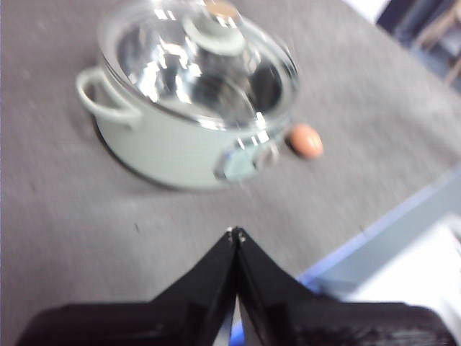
### Is the brown-orange egg too wide to fit in a gripper that opens to 4 inches?
no

### To get to the pot @ [196, 88] in this view, which way must the brown-orange egg slide, left or right?
left

